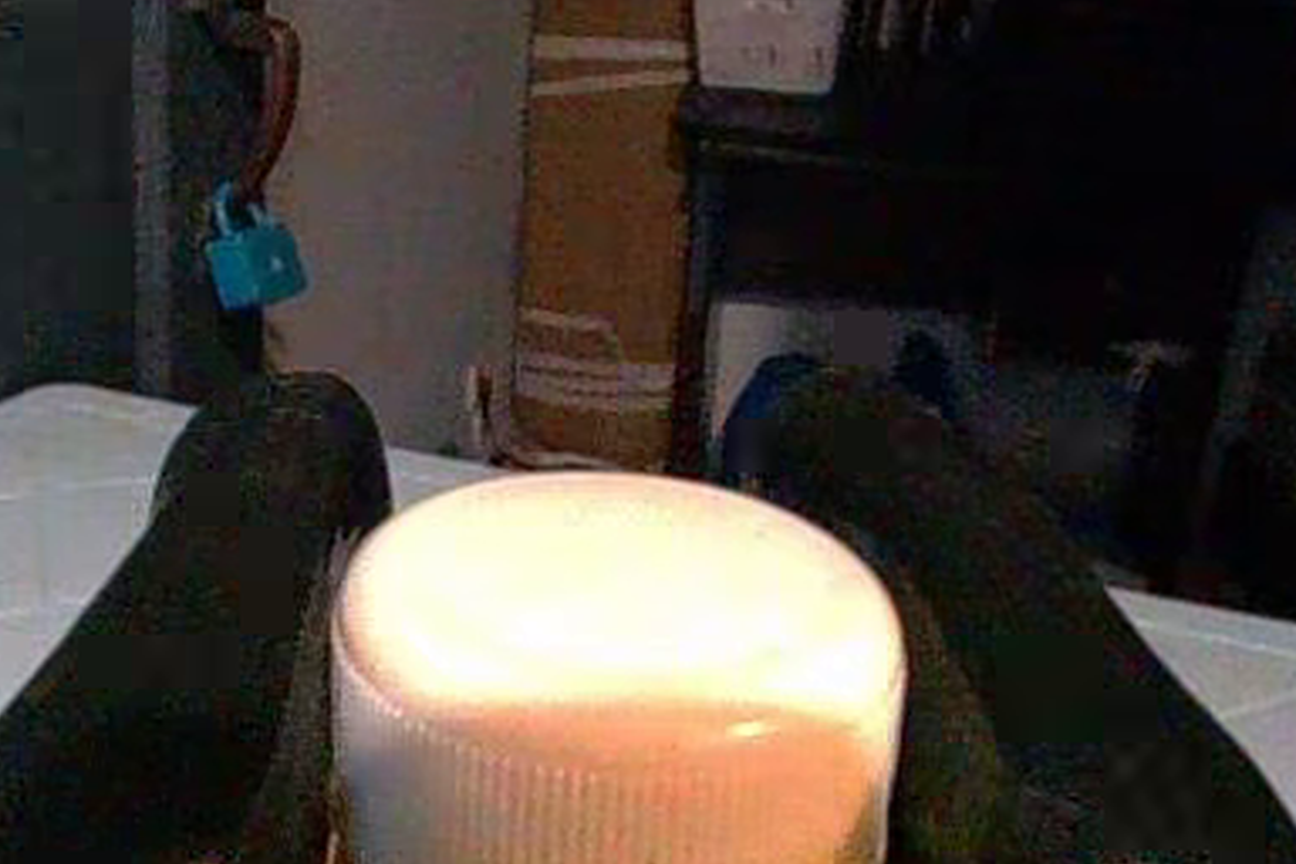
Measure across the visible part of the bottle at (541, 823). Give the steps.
Physical size ≈ 2.6 cm
Endpoints: (336, 821), (886, 829)
Size in pixels = √((886 − 336)² + (829 − 821)²) = 550 px
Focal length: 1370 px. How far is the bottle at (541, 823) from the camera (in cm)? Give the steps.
Depth = focal length × physical size / size in pixels = 1370 × 2.6 / 550 = 6.5 cm
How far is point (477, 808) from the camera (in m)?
0.061
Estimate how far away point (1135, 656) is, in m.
0.066
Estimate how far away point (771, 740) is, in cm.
6.0
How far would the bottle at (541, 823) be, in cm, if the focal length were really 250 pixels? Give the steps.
Depth = focal length × physical size / size in pixels = 250 × 2.6 / 550 = 1.2 cm
